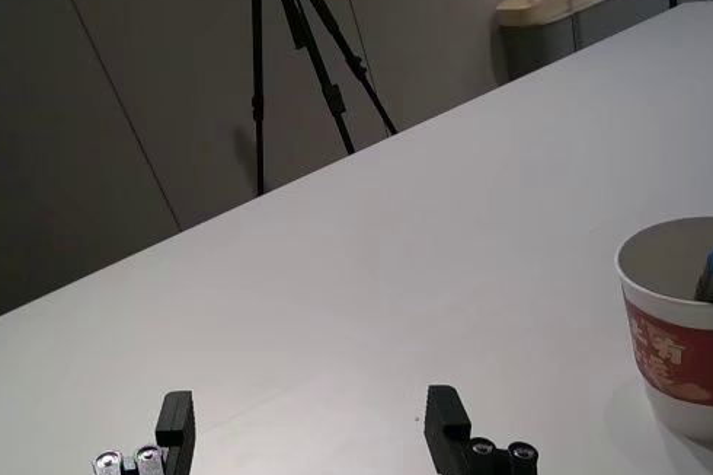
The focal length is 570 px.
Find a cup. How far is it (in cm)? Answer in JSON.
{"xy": [691, 346], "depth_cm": 31.6}
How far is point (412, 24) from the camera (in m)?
3.780
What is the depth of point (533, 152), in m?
0.750
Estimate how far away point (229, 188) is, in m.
3.654
